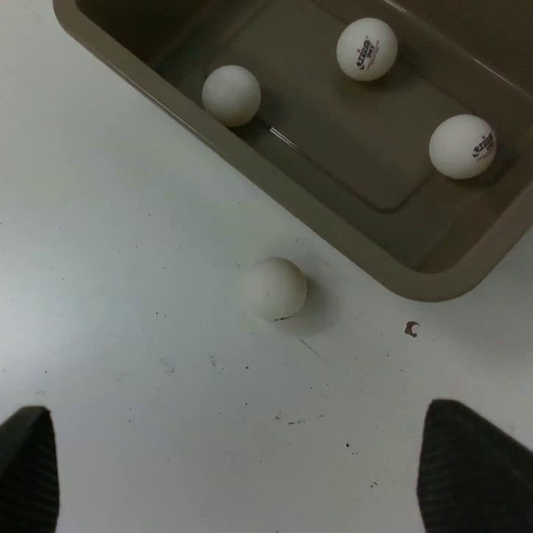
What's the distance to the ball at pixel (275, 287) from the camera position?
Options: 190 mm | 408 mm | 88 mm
408 mm
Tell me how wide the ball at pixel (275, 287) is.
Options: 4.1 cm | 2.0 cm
4.1 cm
